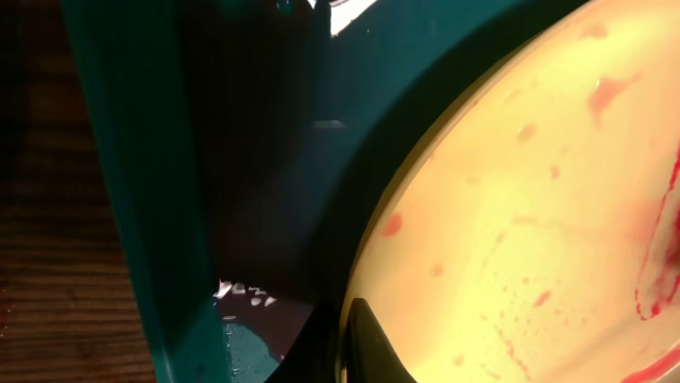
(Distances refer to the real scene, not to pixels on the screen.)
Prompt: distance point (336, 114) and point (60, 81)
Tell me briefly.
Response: Straight-line distance, point (336, 114) to point (60, 81): 6 cm.

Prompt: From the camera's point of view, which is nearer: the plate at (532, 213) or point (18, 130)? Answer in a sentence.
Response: Between the plate at (532, 213) and point (18, 130), the one closer to the camera is point (18, 130).

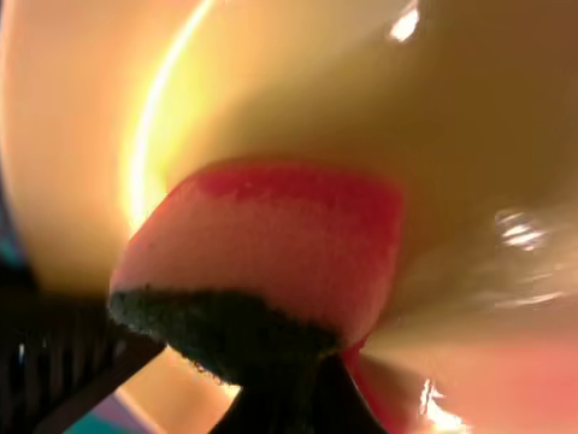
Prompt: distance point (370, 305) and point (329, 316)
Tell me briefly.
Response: Straight-line distance, point (370, 305) to point (329, 316): 1 cm.

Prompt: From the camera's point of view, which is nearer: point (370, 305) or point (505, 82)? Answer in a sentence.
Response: Between point (370, 305) and point (505, 82), the one closer to the camera is point (505, 82).

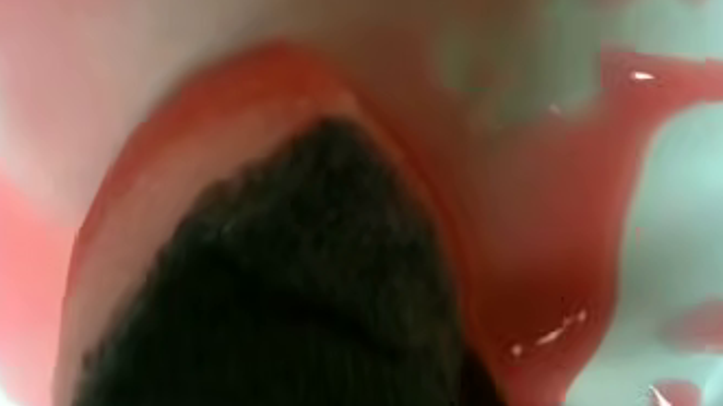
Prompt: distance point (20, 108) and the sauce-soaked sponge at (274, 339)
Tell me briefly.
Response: Straight-line distance, point (20, 108) to the sauce-soaked sponge at (274, 339): 4 cm.

